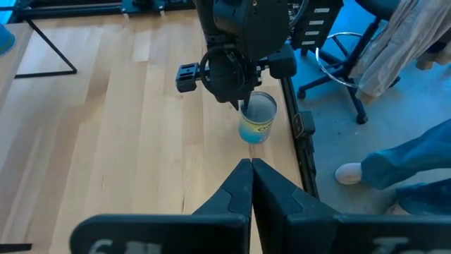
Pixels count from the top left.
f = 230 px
- Advance the TCP 0.5 m along its approach direction: would it remain short of the blue cherry can?
- No
- Lateral offset direction of the blue cherry can relative to the TCP: left or right?
- My answer: right.
